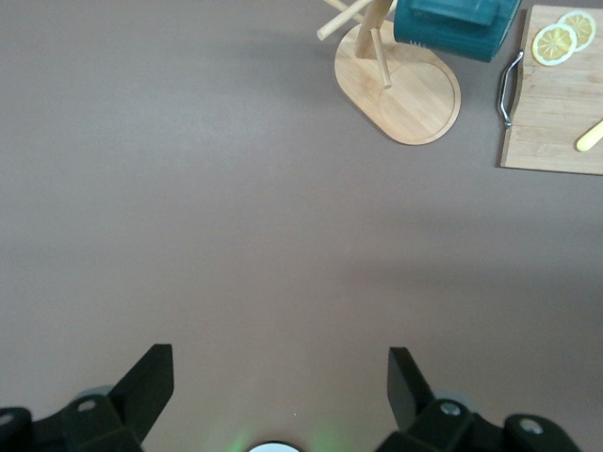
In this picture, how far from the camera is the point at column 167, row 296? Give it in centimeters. Estimated at 67 centimeters.
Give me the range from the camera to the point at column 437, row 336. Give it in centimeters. Depth: 66 centimeters.
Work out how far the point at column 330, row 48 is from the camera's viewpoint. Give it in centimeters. About 58 centimeters from the camera.
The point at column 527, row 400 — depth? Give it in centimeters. Around 68 centimeters.
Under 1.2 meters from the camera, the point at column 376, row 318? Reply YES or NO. YES
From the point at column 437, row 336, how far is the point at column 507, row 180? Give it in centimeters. My estimate is 30 centimeters.
